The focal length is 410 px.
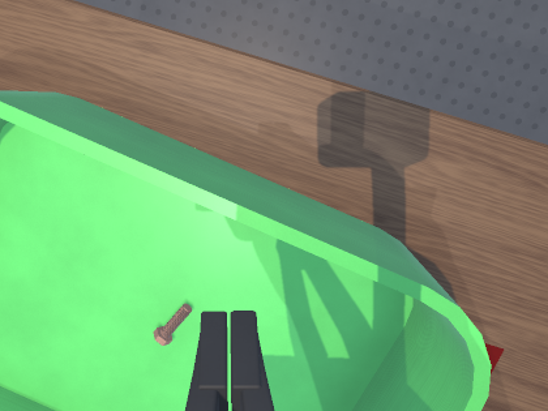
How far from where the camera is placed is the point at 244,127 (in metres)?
0.260

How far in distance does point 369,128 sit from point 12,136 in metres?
0.234

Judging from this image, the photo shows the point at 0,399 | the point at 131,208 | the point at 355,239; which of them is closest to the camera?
the point at 355,239

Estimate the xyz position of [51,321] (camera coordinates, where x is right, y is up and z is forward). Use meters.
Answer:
(-0.168, -0.088, 0.291)

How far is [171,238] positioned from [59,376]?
5.93 inches

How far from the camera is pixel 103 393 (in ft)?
1.006

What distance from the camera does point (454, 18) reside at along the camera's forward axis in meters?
0.872

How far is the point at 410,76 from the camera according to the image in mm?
899

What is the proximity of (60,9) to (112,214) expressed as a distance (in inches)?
5.28

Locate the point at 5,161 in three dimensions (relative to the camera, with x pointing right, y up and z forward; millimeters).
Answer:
(-184, 31, 261)

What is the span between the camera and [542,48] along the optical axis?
2.918ft

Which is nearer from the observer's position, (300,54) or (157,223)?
(157,223)

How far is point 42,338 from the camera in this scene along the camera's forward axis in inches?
11.61

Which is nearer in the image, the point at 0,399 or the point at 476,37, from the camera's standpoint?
the point at 0,399

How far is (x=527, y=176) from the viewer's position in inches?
10.62

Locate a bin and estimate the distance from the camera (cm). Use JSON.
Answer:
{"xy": [97, 258], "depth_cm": 27.9}

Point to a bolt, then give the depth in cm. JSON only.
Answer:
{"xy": [171, 325], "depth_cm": 28.1}

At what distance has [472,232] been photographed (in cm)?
27.8

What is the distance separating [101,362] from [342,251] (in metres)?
0.220
